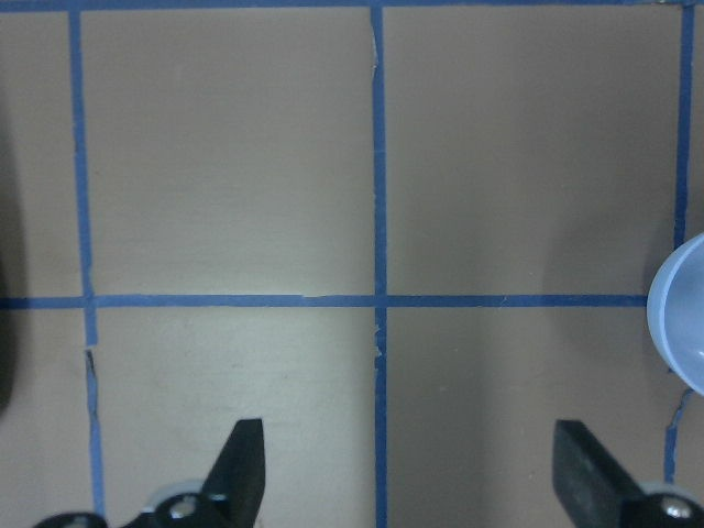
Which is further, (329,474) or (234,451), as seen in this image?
(329,474)

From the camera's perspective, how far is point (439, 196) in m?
0.43

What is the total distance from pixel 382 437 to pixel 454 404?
0.07 metres

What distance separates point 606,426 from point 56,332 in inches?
19.31

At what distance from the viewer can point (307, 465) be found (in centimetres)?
45.2

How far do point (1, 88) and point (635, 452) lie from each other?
24.99 inches

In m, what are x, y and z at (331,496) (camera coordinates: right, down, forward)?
(-0.022, 0.209, 0.454)

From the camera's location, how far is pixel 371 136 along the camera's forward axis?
43.1 centimetres

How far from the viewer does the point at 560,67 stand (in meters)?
0.42

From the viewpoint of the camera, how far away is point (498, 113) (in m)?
0.43

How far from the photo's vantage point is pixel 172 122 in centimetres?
43.3

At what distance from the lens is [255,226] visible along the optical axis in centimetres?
43.8

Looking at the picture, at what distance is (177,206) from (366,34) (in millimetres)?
216

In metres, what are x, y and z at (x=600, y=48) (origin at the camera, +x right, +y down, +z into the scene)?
(0.202, -0.178, 0.422)

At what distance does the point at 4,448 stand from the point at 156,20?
402mm

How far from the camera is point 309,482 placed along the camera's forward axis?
453 millimetres

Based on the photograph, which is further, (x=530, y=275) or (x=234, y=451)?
(x=530, y=275)

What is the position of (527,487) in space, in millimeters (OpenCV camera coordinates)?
(151, 199, 450)

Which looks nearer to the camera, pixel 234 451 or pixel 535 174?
pixel 234 451

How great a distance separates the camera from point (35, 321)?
1.467ft

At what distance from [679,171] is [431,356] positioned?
0.26m
